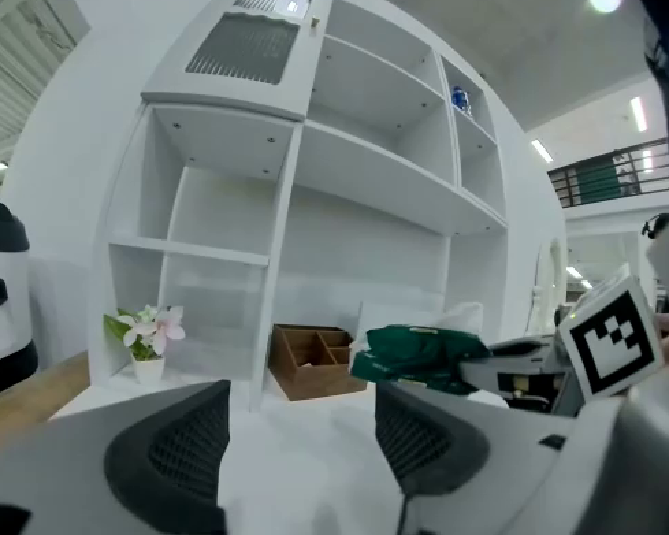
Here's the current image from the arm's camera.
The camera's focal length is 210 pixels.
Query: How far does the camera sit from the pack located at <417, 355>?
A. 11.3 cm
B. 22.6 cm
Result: B
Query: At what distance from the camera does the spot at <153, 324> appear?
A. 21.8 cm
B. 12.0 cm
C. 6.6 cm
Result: A
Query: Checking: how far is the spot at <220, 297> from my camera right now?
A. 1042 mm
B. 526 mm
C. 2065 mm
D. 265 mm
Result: B
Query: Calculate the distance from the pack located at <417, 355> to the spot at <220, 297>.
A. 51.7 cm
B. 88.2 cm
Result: A
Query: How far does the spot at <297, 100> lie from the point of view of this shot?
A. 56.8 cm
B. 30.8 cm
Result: B
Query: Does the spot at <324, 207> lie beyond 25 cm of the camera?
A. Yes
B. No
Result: A
